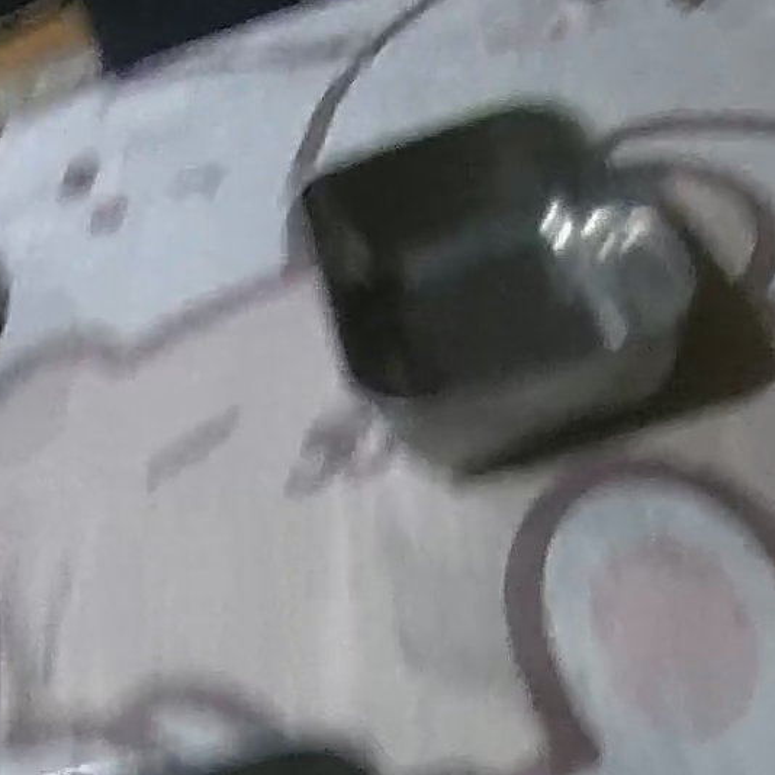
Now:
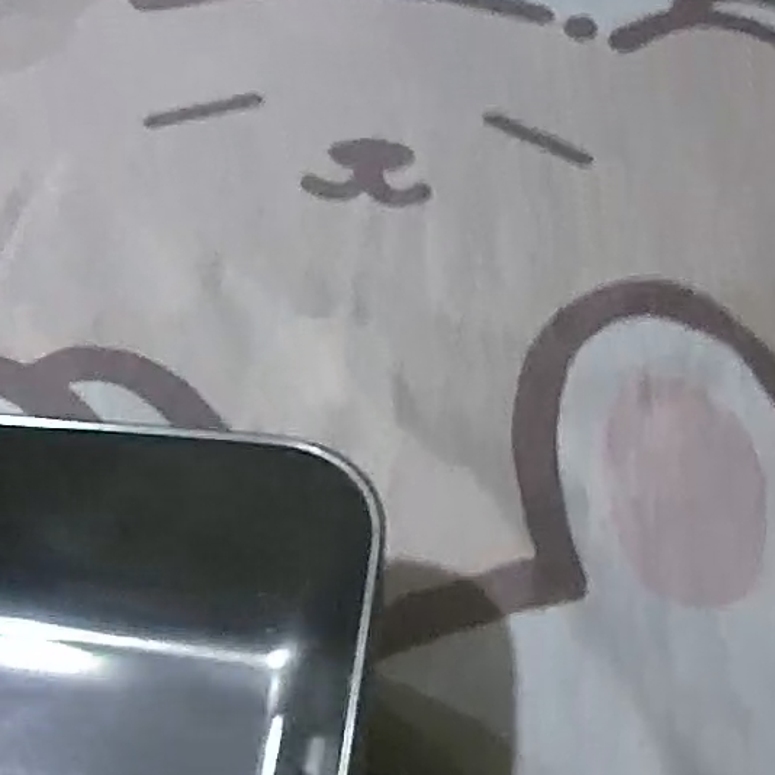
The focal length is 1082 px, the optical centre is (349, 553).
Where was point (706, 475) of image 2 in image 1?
[686, 612]
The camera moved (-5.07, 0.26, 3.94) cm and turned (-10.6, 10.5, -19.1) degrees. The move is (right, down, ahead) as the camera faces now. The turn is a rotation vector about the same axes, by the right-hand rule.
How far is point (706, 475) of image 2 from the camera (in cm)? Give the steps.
In image 1: (686, 612)
Lens distortion: too large to triangulate
Estimated depth ≈ 25.8 cm
